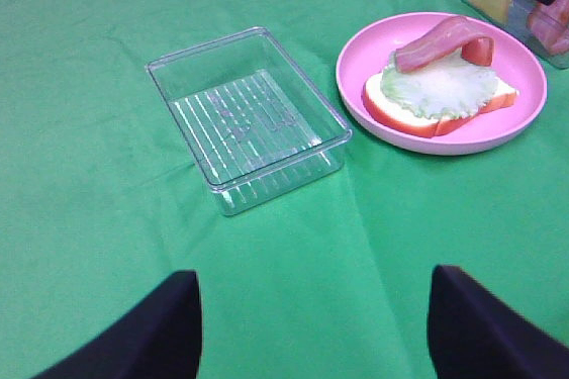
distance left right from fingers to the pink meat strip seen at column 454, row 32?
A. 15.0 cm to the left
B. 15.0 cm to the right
B. 15.0 cm to the right
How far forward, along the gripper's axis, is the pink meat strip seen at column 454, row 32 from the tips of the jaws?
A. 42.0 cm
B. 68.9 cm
A. 42.0 cm
